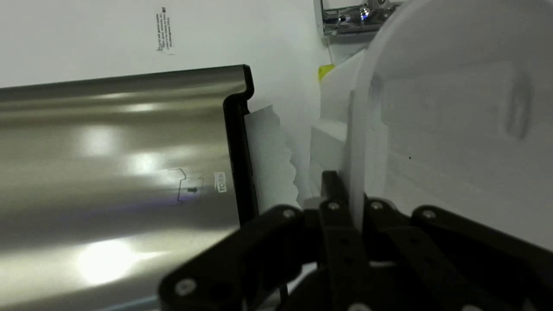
[request] Tell me how far into the scene the spot at (96, 131) sits, measured from the camera. Give it in cm. Round it.
[reply] Somewhere near 38 centimetres.
[request] How far does the camera sit from the paper towel dispenser at (130, 181) (cm)? Round it.
[reply] 37 centimetres or so.
[request] Relative to the camera, is the spot at (4, 126) nearer than the spot at (539, 265)?
[reply] nope
[request] Which is the more faraway one, the spot at (248, 20) or the spot at (208, 126)?
[reply] The spot at (248, 20).
